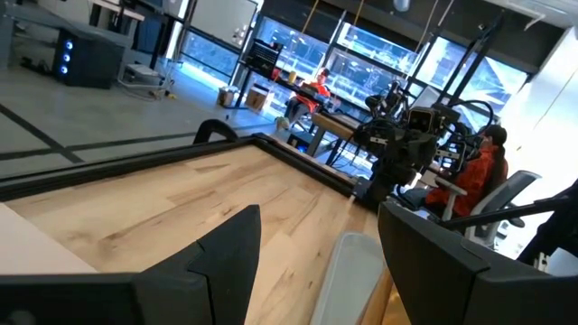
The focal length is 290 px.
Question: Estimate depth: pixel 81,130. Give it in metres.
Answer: 2.261

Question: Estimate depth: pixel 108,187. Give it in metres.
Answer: 0.387

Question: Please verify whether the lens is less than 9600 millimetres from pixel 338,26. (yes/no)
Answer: yes

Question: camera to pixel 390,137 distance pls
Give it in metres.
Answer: 0.591

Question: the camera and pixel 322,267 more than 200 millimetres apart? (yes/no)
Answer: yes

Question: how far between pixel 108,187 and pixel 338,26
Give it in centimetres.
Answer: 444.7

